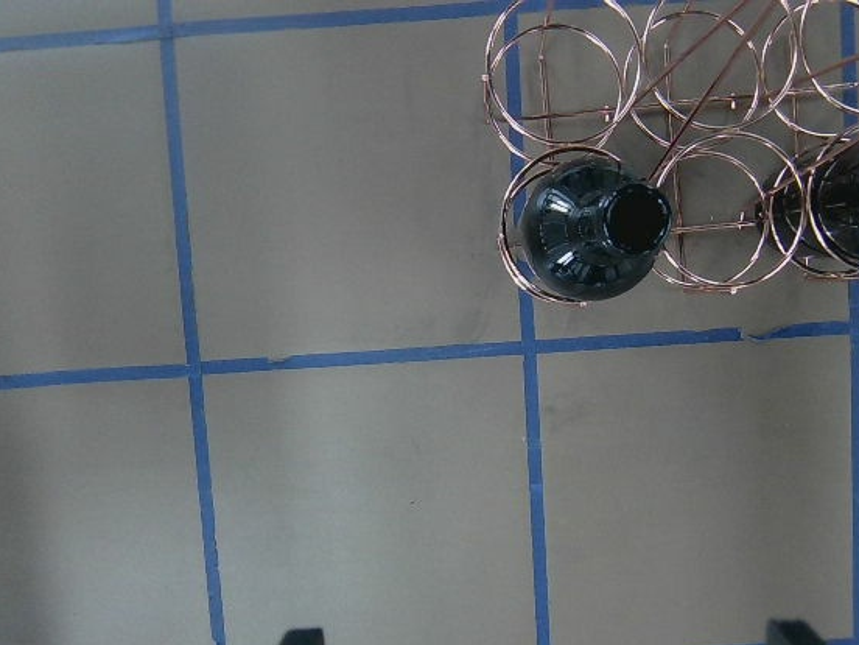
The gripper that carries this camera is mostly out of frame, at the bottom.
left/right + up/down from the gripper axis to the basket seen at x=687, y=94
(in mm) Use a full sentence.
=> To center the basket seen at x=687, y=94 on the tool axis, the gripper moves 126 mm right and 221 mm up.
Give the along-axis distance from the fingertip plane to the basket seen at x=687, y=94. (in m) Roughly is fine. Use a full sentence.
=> Measured along the approach axis, the fingertips are short of the basket seen at x=687, y=94 by 0.36 m.
